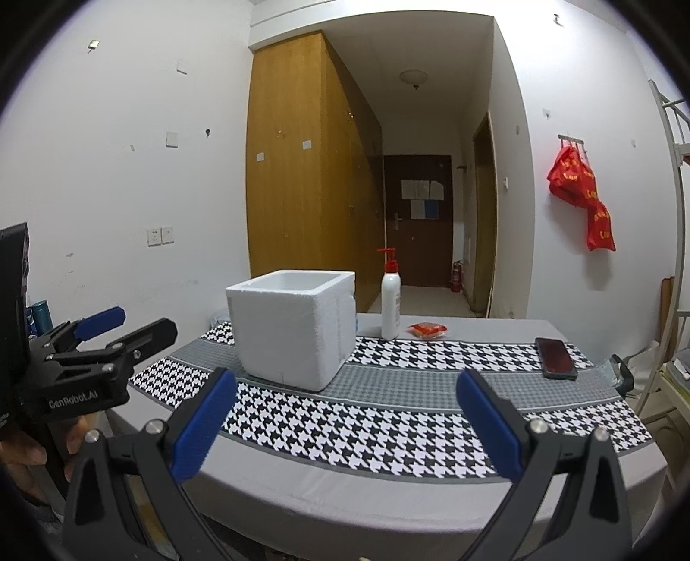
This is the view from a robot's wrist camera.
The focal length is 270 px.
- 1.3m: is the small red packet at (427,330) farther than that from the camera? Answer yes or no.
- no
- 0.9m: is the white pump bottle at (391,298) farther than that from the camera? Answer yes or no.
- no
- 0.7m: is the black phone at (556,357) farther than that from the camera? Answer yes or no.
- no
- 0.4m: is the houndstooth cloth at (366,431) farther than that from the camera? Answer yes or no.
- no
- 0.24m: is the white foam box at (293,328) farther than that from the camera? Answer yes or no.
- yes
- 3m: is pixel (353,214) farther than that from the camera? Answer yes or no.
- no
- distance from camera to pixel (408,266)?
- 4.04m
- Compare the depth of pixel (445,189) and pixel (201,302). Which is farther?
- pixel (445,189)
